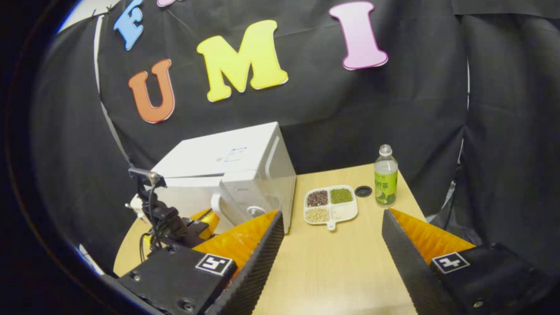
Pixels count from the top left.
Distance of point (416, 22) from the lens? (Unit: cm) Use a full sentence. The camera is separated from point (416, 22) by 42.8 cm.
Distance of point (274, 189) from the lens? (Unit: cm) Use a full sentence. The camera is separated from point (274, 189) by 48.7 cm.
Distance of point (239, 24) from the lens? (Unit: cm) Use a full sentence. The camera is separated from point (239, 24) by 60.4 cm.
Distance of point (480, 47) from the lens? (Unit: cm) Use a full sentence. The camera is separated from point (480, 47) by 31.7 cm.
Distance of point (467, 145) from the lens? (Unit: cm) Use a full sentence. The camera is separated from point (467, 145) by 60.9 cm.
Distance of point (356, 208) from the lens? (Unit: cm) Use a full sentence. The camera is separated from point (356, 208) by 51.4 cm.
